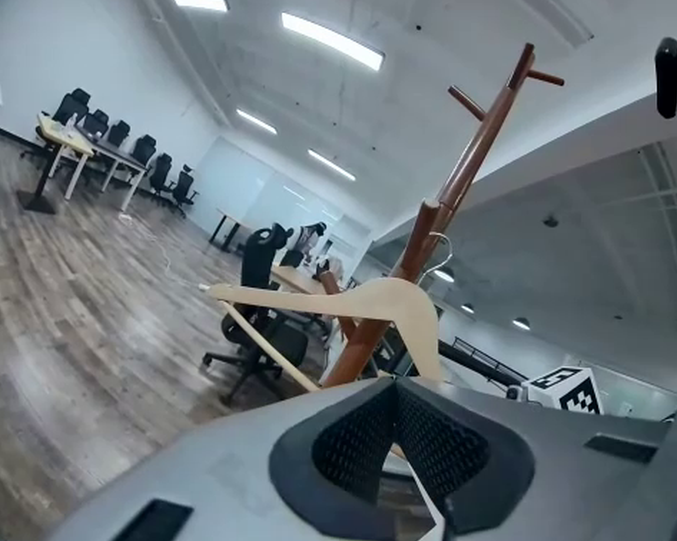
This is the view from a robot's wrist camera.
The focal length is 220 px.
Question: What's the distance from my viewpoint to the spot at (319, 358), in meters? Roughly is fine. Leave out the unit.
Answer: 2.48

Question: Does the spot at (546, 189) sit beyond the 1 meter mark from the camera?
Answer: Yep

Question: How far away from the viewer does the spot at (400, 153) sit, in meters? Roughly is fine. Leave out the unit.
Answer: 3.76

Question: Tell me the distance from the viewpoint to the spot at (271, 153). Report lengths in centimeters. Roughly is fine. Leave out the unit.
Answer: 561

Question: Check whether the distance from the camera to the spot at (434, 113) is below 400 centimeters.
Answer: Yep

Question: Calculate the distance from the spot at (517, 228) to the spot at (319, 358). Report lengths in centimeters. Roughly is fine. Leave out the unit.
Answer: 358

